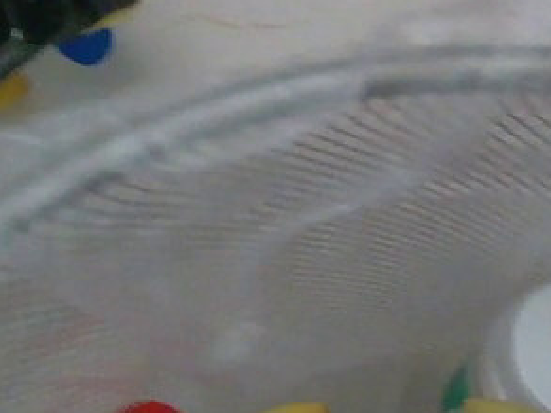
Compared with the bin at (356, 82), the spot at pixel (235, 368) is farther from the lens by 69 millimeters.
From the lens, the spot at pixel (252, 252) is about 149 millimeters away.
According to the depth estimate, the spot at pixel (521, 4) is 107 millimeters from the camera.
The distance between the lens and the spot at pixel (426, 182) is 134 millimeters.
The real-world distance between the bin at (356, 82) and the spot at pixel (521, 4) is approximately 28 millimeters.
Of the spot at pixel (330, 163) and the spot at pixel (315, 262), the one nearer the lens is the spot at pixel (330, 163).
